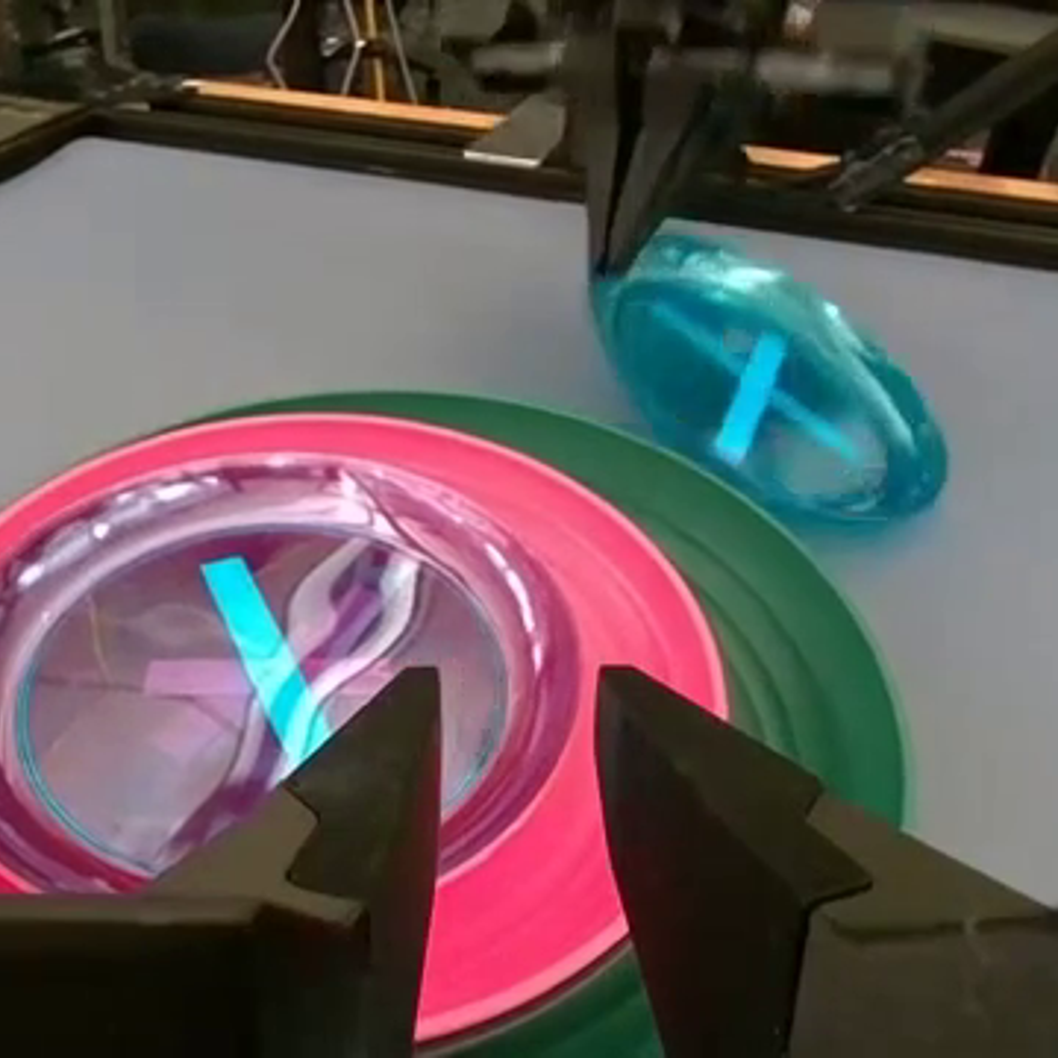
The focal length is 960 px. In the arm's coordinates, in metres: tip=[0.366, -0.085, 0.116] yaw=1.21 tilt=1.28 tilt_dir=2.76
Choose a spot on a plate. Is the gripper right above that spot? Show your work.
Plate: pixel (771, 386)
Where the gripper would land: (462, 1027)
Gap right in the image ~ 0.116 m
Gap up in the image ~ 0.223 m
Image right, in the arm's axes = (cos(yaw), sin(yaw)) = (cos(1.21), sin(1.21)) = (0.353, 0.936)
Image up, in the arm's axes = (-sin(yaw), cos(yaw)) = (-0.936, 0.353)
Move = gap right * image right + gap up * image up = 0.116 * (0.353, 0.936) + 0.223 * (-0.936, 0.353) = (-0.168, 0.187) m
Goal = tip + move = (0.366, -0.085) + (-0.168, 0.187) = (0.198, 0.102) m
Distance to move = sqrt((-0.168)**2 + 0.187**2) = 0.251 m
Lined up (within 0.02 m)? 0.251 >= 0.02, so no
